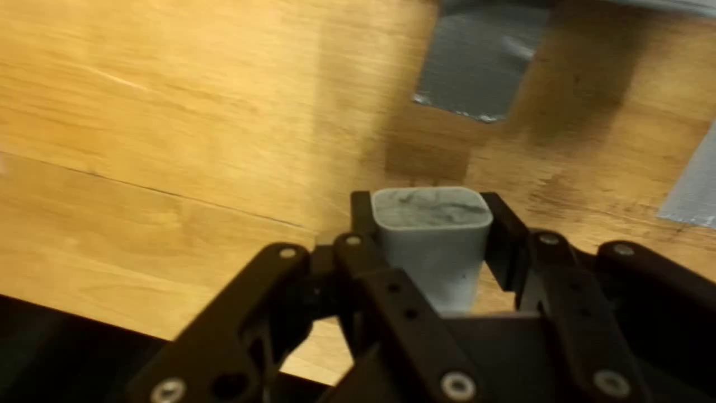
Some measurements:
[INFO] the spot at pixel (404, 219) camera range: 14.8 centimetres
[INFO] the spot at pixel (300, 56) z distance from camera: 21.4 centimetres
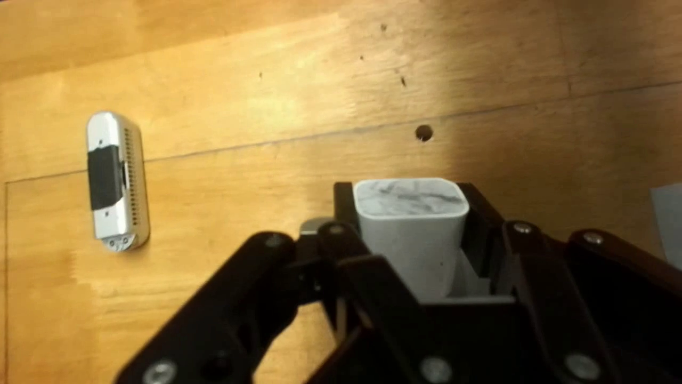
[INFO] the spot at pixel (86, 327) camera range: 26.5 centimetres
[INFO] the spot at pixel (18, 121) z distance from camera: 29.9 centimetres
